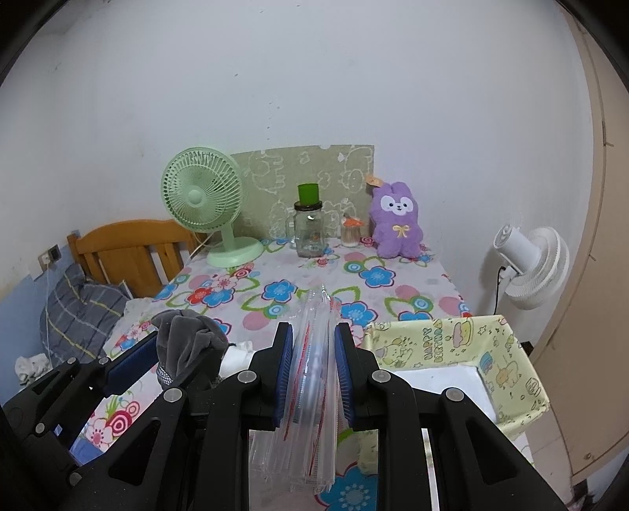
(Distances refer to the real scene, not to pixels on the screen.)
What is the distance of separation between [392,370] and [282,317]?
22.1 centimetres

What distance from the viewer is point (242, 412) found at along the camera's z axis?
63 mm

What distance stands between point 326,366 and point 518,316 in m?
1.25

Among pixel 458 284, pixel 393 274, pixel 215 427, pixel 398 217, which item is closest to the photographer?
pixel 215 427

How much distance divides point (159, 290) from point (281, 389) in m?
1.04

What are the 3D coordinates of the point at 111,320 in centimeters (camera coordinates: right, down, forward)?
(-78.7, 19.7, 68.7)

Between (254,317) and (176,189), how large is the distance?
342 mm

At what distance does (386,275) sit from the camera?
0.53m

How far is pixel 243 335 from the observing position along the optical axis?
39.3cm

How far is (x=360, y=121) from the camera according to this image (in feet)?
1.86

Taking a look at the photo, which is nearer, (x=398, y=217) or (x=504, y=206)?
(x=398, y=217)

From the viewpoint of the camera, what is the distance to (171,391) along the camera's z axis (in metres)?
0.06

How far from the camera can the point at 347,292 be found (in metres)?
0.48

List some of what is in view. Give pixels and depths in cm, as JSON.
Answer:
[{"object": "plush bunny", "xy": [397, 226], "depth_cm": 57.4}, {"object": "open box", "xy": [507, 354], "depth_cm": 20.9}, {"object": "grey velvet glove", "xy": [185, 342], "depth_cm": 11.9}]

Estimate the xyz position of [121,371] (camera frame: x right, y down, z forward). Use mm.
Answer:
(-102, 54, 90)

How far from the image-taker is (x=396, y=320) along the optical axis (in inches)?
15.80

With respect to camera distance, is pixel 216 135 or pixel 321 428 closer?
pixel 321 428

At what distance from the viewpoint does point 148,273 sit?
2.778 ft
